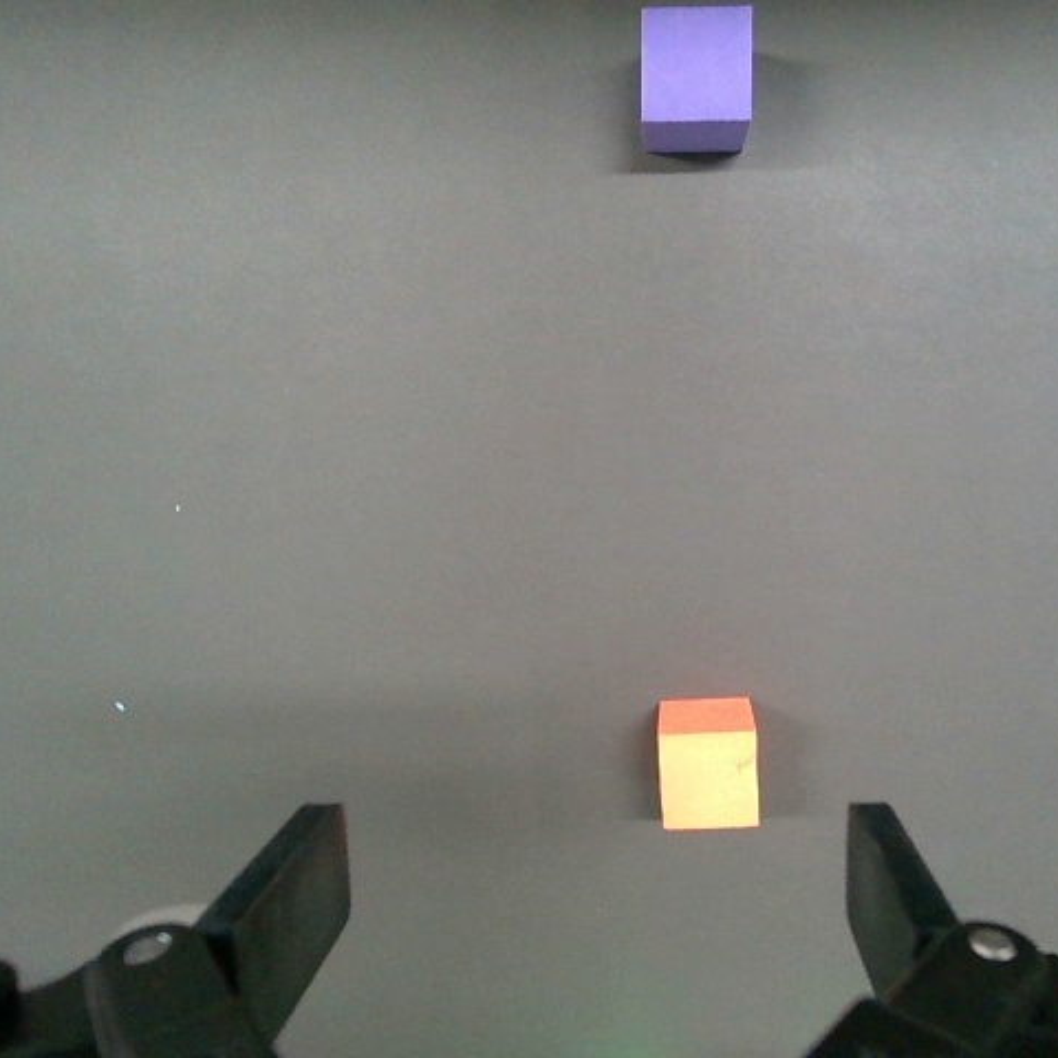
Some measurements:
**is the orange block seen at <710, 765> less than 10 cm across**
yes

**Considering only the image's vertical axis, to reach the orange block seen at <710, 765>, which way does the purple block seen at <695, 78> need to move?**
down

**Would the purple block seen at <695, 78> need to be nudged right or left to be horizontally centred in the image?**
left

